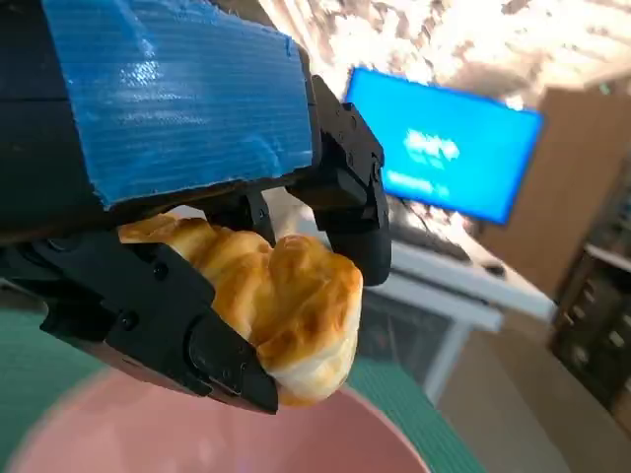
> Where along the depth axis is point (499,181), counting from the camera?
About 1.19 m.
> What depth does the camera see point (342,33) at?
About 4.61 m.
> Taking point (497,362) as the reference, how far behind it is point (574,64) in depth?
About 1.30 m.
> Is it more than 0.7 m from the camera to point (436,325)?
Yes.
